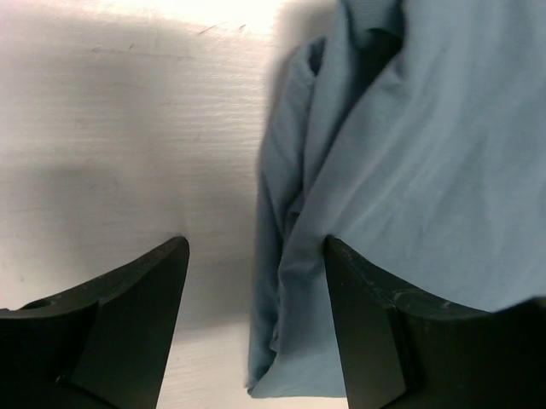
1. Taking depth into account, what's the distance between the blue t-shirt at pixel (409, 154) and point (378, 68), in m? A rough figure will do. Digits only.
0.04
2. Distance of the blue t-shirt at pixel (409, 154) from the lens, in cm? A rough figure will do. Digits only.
14
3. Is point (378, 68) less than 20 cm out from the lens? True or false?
true
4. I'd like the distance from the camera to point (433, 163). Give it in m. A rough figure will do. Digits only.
0.15
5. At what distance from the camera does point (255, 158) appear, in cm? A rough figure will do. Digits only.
14
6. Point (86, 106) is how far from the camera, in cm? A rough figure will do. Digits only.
12
